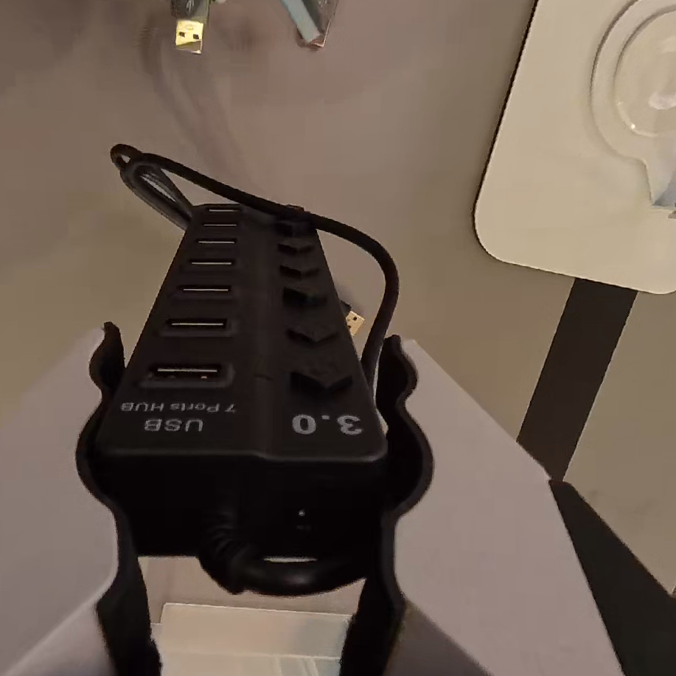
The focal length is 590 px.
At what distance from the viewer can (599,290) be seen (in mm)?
410

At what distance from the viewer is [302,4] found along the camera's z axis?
0.973 ft

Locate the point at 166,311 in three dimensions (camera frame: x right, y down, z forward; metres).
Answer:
(-0.039, -0.005, 0.127)

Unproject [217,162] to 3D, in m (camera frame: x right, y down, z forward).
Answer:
(-0.067, -0.091, 0.318)

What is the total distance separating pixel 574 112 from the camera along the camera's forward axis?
1.213ft

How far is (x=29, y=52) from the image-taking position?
0.279 meters

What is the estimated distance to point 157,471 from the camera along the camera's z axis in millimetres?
84

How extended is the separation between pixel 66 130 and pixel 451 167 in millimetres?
209

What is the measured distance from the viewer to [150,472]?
0.276ft

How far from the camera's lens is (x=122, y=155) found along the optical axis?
0.853 feet

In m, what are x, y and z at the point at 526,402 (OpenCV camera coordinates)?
(0.120, 0.046, 0.416)

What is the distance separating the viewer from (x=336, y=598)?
1.356 ft

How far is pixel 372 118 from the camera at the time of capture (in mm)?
339
